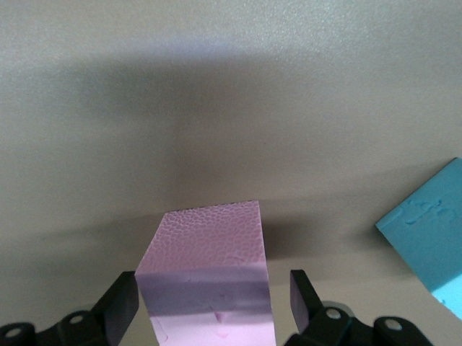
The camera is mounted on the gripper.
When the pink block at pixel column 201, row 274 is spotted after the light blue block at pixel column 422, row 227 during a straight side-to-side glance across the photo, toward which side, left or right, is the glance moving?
Left.
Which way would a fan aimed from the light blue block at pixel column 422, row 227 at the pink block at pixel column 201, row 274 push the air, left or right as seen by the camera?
Left.
